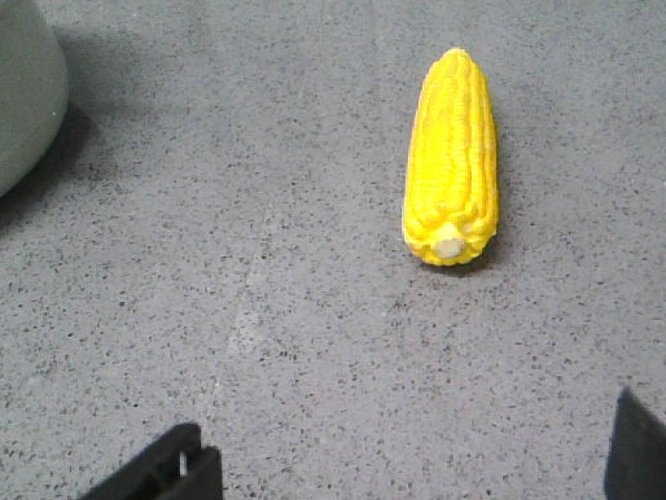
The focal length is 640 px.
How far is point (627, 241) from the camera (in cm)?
35.3
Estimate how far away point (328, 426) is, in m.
0.288
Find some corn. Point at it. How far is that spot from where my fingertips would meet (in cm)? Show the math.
Where the fingertips would meet: pixel (414, 464), depth ≈ 11.7 cm
Corn: pixel (451, 201), depth ≈ 30.9 cm
Ahead = object depth − fingertip depth = 30.9 − 11.7 = 19.2 cm
Right of the fingertips ≈ 2.3 cm
Down from the fingertips ≈ -7.4 cm
Straight-line distance = √(ahead² + right² + down²) = √(19.2² + 2.3² + (-7.4)²) = 20.7 cm
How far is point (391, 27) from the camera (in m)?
0.503
